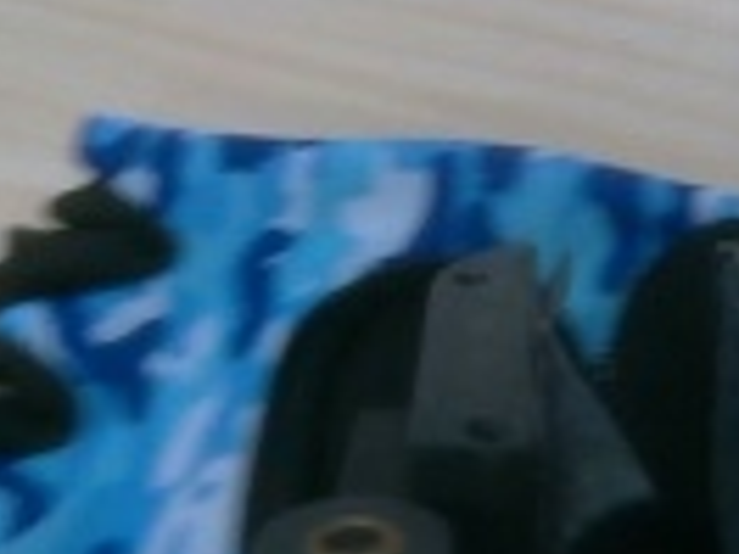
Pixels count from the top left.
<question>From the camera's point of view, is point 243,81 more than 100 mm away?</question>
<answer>Yes.</answer>
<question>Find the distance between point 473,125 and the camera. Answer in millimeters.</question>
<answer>177 mm.</answer>
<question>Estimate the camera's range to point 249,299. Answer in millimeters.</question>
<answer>160 mm.</answer>
